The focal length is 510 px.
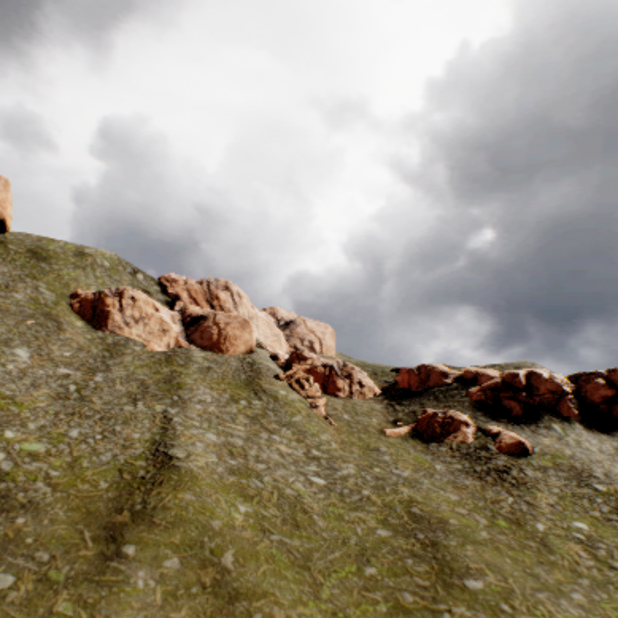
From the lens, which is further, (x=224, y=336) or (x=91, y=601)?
(x=224, y=336)

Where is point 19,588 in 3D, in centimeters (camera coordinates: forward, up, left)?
(2342, -1445, 1487)

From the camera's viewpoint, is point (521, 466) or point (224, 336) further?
point (224, 336)

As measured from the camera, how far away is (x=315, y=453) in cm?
4620

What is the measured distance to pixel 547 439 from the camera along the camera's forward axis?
174 ft

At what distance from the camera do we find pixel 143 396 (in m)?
48.1

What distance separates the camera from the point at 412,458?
4953 cm

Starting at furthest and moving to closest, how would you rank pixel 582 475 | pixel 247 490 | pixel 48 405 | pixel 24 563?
pixel 582 475 → pixel 48 405 → pixel 247 490 → pixel 24 563

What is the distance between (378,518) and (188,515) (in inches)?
576

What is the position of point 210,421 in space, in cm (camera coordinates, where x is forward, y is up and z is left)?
(4590, -1084, 927)

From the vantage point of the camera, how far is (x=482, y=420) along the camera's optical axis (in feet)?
187

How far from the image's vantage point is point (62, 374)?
49.3 meters

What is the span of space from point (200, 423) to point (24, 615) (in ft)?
78.1

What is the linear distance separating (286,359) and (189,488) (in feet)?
121

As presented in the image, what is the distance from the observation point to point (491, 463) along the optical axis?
157 ft

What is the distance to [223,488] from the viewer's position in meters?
35.3

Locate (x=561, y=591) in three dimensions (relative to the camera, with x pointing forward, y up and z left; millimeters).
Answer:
(30776, -17853, -15714)

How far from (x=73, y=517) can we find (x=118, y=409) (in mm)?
16074

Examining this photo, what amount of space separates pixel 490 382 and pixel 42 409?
1910 inches

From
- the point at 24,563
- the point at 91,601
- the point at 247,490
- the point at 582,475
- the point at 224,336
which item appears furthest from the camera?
the point at 224,336

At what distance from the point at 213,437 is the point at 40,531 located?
668 inches

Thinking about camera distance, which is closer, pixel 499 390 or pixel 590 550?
pixel 590 550

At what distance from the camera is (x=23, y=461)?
34626 mm
